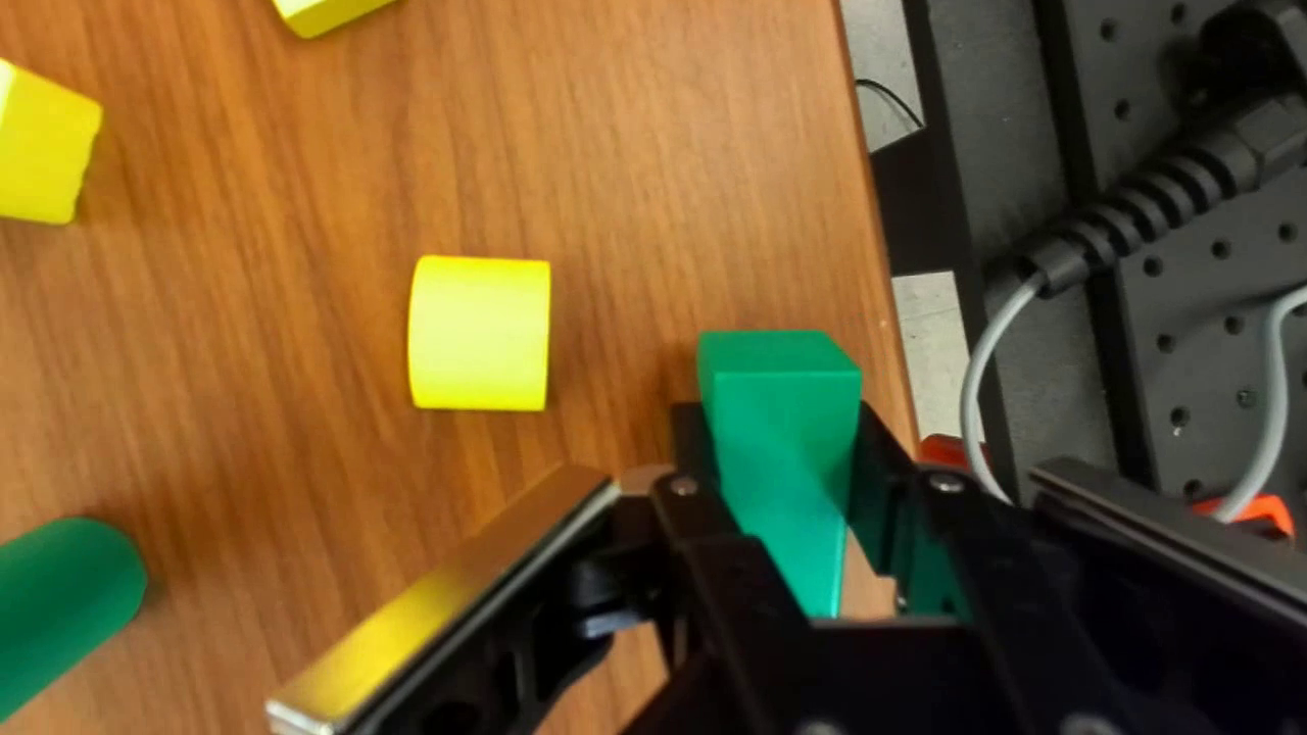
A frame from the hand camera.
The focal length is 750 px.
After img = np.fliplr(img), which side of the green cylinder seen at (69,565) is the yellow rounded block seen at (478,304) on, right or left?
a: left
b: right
a

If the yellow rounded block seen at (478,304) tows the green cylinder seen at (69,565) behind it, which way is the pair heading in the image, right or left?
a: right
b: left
a

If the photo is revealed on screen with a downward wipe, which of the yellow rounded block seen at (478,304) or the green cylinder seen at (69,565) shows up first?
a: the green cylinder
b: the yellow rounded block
b

